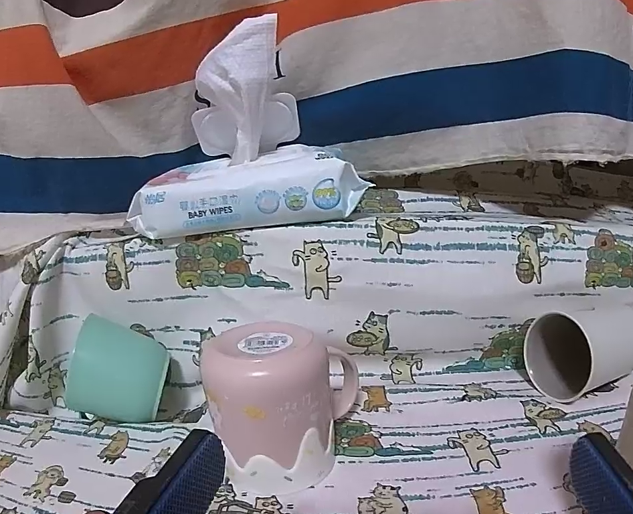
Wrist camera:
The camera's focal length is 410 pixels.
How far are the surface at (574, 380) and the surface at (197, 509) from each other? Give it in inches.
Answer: 14.0 inches
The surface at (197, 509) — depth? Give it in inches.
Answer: 3.5 inches
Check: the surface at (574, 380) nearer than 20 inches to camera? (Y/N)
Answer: Y
